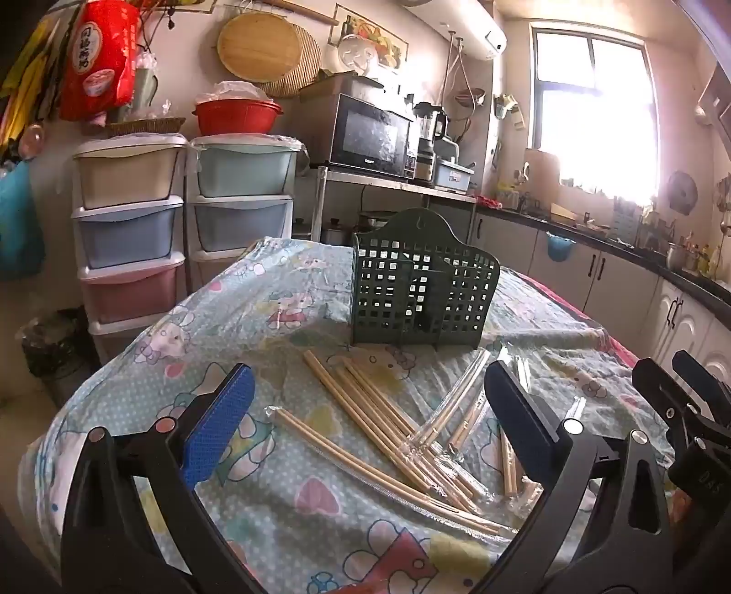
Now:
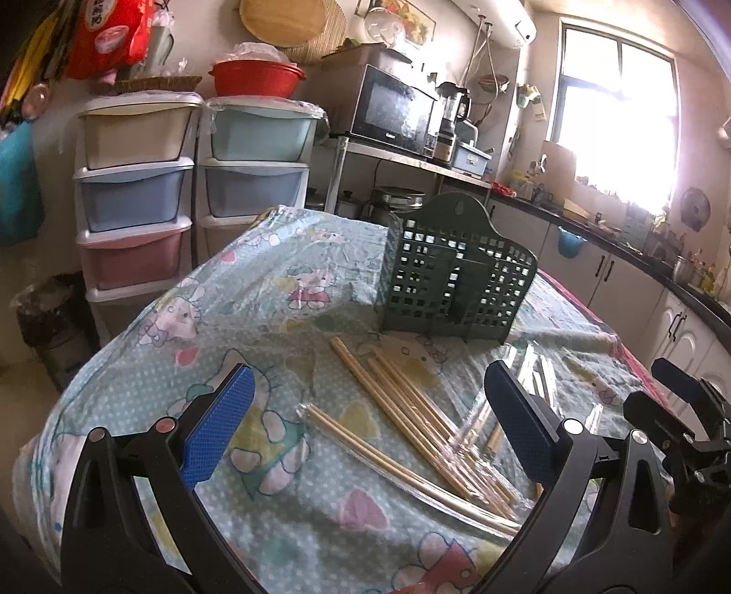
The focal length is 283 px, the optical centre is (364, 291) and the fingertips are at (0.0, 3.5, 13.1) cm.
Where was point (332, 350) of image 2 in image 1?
[304, 362]
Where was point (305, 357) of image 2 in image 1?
[279, 368]
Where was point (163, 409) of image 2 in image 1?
[153, 414]
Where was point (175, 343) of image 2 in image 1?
[167, 360]
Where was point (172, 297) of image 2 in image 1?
[164, 323]
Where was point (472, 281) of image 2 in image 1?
[436, 290]
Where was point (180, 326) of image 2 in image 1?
[171, 347]
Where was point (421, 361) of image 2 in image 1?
[388, 368]
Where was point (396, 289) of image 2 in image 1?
[362, 304]
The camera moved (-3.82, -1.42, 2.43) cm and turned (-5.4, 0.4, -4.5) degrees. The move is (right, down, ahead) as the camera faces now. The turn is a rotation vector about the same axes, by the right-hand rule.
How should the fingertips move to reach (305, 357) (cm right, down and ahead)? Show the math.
Match in image 1: (279, 368)
Lens distortion: too large to triangulate
Depth by eye ≈ 24.4 cm
Right of the camera ≈ -5.2 cm
Down from the camera ≈ 5.9 cm
From the fingertips = (right, down, depth) - fingertips = (-5.2, 5.9, 24.4) - (0.0, 3.5, 13.1) = (-5.2, 2.4, 11.3) cm
Would closing now pinch that exact spot? no
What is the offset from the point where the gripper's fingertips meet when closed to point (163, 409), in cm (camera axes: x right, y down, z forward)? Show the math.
Match in image 1: (153, 414)
Lens distortion: too large to triangulate
Depth by eye ≈ 15.2 cm
Right of the camera ≈ -14.5 cm
Down from the camera ≈ 8.5 cm
From the fingertips = (right, down, depth) - fingertips = (-14.5, 8.5, 15.2) - (0.0, 3.5, 13.1) = (-14.5, 5.0, 2.1) cm
Would closing now pinch that exact spot? no
